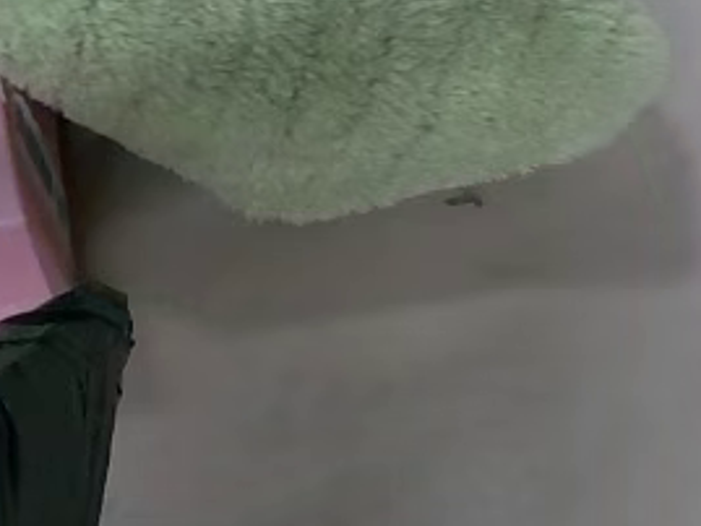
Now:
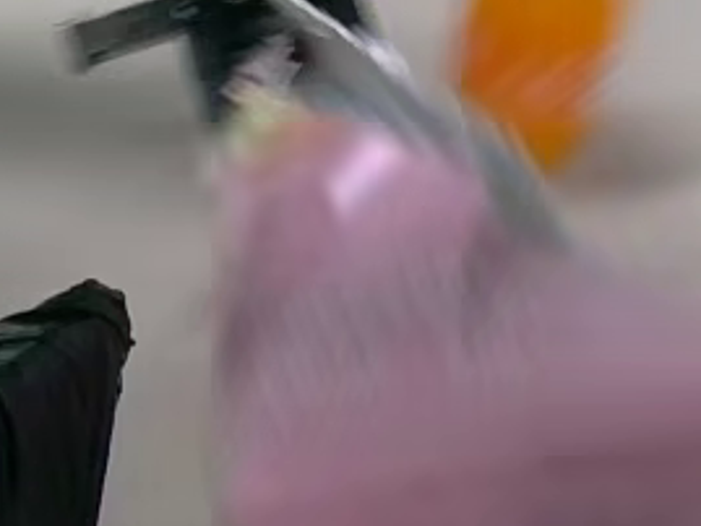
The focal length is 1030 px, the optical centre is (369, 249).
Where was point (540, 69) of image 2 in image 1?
out of view
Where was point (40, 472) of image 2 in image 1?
on the gripper
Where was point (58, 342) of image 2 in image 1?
on the gripper
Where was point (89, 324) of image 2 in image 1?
on the gripper
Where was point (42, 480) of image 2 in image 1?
on the gripper
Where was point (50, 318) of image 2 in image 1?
on the gripper
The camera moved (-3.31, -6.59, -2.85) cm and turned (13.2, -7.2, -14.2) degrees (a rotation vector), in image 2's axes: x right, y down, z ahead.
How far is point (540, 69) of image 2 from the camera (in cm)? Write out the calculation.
Same point in image 1: out of view, so can't triangulate
Estimated depth ≈ 36.0 cm
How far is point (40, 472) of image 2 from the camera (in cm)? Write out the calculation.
Same point in image 1: it moves with the camera, so can't triangulate
Estimated depth ≈ 7.8 cm
